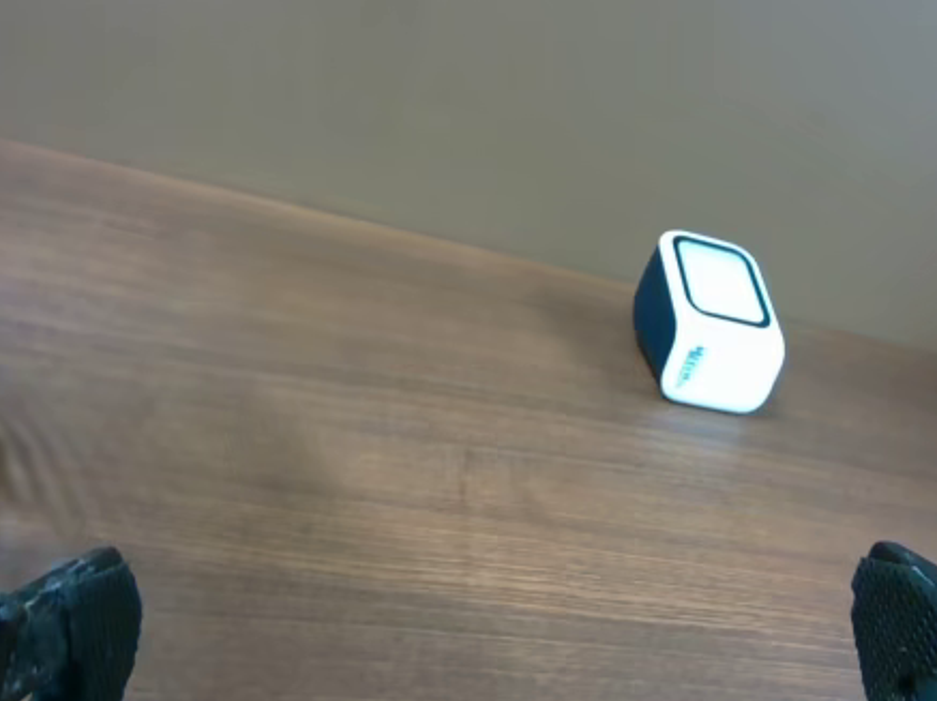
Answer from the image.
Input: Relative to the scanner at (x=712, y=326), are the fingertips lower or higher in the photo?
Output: In the photo, the fingertips appear lower than the scanner at (x=712, y=326).
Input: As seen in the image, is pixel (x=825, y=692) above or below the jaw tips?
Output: Pixel (x=825, y=692) appears below the jaw tips in the image.
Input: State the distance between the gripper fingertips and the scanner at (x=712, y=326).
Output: 42.2 cm away.
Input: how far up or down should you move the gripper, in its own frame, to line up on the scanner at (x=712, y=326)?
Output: It's 13.4 cm down in the gripper's frame.
